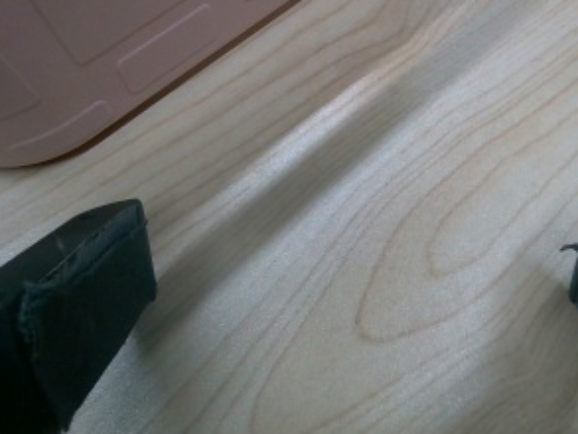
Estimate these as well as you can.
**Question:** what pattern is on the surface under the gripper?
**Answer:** wood grain

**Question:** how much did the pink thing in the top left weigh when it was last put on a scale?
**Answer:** Can't tell its weight from a photo.

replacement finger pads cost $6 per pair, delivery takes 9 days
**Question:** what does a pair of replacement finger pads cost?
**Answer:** A pair costs $6.

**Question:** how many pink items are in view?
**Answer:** one

**Question:** Give me the depth of the spot at (60, 54).
**Answer:** Roughly 9.0 centimetres

